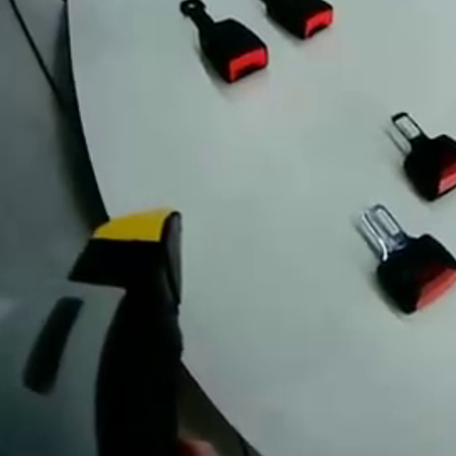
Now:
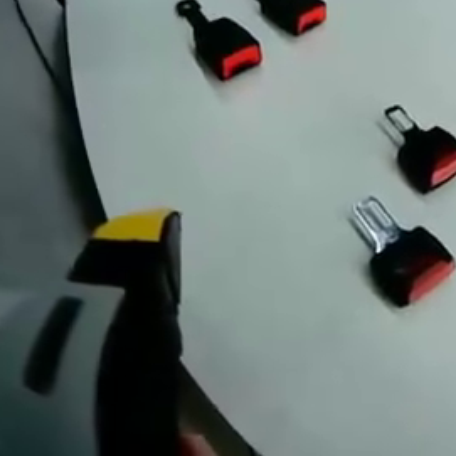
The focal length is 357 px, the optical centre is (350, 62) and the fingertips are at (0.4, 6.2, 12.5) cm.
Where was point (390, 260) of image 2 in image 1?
[397, 267]
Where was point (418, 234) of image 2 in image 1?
[425, 242]
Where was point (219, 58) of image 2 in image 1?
[225, 60]
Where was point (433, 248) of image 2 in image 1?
[440, 255]
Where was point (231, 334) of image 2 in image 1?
[234, 336]
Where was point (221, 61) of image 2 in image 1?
[227, 63]
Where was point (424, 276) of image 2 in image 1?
[432, 284]
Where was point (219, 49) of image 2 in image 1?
[225, 51]
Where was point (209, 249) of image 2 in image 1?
[213, 253]
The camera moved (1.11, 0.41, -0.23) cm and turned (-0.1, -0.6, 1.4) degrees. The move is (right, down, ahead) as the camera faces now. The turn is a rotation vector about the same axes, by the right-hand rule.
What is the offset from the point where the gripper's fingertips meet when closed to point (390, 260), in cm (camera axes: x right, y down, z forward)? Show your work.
In image 1: (397, 267)
Lens distortion: too large to triangulate
Depth by eye ≈ 21.7 cm
Right of the camera ≈ 2.7 cm
Down from the camera ≈ 13.6 cm
Offset = (right, down, depth) - fingertips = (2.7, 13.6, 21.7) - (0.4, 6.2, 12.5) = (2.3, 7.4, 9.2) cm
Is that point where the fingertips would close? no
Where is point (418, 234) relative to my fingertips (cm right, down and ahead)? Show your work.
In image 1: (425, 242)
Lens distortion: too large to triangulate
Depth by eye ≈ 23.4 cm
Right of the camera ≈ 4.9 cm
Down from the camera ≈ 12.5 cm
Offset = (right, down, depth) - fingertips = (4.9, 12.5, 23.4) - (0.4, 6.2, 12.5) = (4.5, 6.3, 10.9) cm
Is that point where the fingertips would close? no
